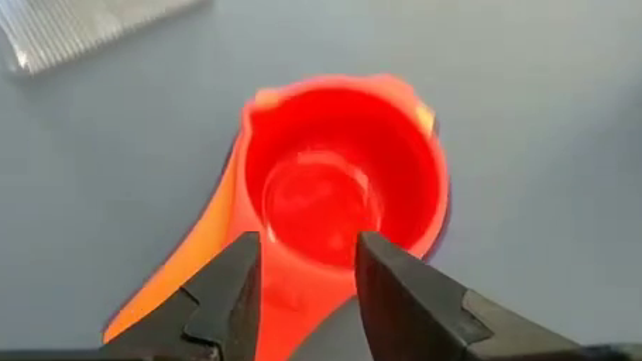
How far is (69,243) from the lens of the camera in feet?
0.678

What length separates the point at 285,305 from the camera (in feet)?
0.512

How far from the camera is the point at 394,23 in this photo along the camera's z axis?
289 millimetres

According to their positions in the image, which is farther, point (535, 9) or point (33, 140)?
point (535, 9)

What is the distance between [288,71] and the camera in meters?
0.263

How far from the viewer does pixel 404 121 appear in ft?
0.602

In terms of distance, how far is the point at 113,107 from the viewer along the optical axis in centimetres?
23.6

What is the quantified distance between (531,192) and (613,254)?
50mm

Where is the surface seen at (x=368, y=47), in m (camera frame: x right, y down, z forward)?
(0.028, -0.079, 0.278)

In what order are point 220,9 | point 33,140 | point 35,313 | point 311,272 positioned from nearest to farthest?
point 311,272, point 35,313, point 33,140, point 220,9

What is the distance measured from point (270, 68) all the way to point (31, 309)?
171mm

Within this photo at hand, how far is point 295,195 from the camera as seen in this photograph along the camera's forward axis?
0.199 meters

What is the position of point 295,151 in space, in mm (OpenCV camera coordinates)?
(-11, -12, 198)

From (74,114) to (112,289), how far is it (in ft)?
0.313

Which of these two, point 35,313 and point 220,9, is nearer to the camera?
point 35,313

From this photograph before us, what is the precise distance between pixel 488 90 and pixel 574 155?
5.9 cm

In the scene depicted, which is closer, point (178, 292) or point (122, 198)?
point (178, 292)

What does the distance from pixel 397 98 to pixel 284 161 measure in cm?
5.3

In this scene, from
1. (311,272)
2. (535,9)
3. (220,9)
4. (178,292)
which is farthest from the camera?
(535,9)

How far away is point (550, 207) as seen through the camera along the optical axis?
0.257m

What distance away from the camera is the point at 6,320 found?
0.190m

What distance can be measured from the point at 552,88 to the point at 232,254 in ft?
0.857

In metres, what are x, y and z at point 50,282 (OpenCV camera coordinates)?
(-0.123, 0.047, 0.199)
